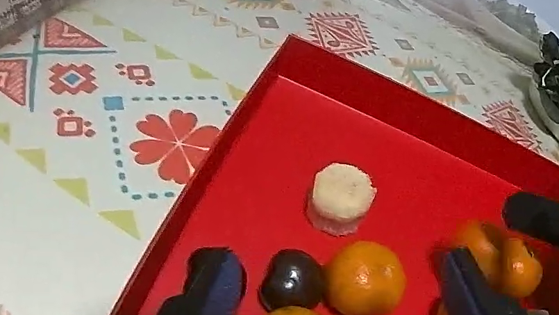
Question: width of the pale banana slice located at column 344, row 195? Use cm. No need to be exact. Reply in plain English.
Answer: The physical width of the pale banana slice located at column 344, row 195 comes out to 3 centimeters.

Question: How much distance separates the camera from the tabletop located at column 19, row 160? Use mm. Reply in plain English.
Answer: In this image, the depth of the tabletop located at column 19, row 160 is roughly 170 millimeters.

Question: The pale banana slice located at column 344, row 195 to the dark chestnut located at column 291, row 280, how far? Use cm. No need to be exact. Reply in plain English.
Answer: The pale banana slice located at column 344, row 195 and the dark chestnut located at column 291, row 280 are 6 centimeters apart.

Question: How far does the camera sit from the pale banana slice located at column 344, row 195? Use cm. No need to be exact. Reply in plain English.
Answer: The pale banana slice located at column 344, row 195 has a depth from the camera of 21 centimeters.

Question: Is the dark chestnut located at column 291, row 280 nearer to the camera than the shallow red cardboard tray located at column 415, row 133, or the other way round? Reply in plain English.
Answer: Of the shallow red cardboard tray located at column 415, row 133 and the dark chestnut located at column 291, row 280, the one in front from the camera's view is the dark chestnut.

